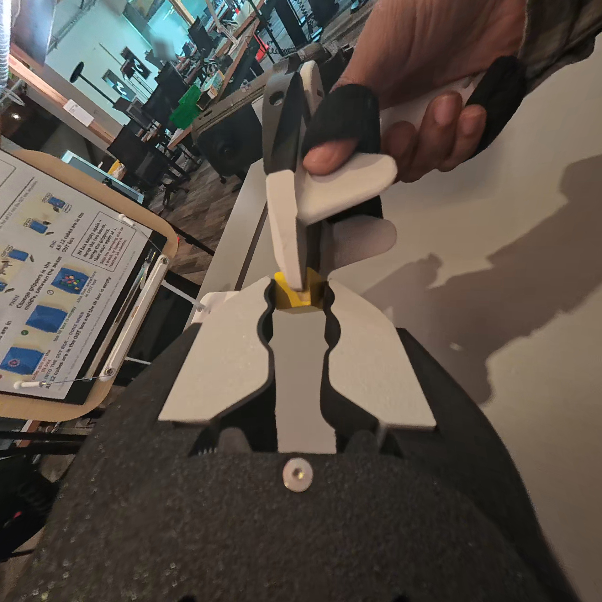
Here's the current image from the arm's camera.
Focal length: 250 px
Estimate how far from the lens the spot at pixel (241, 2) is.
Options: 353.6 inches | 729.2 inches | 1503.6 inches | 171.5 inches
171.5 inches
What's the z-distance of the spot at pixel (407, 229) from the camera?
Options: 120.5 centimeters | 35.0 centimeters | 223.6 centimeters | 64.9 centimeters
35.0 centimeters
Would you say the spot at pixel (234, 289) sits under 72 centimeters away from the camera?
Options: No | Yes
Yes
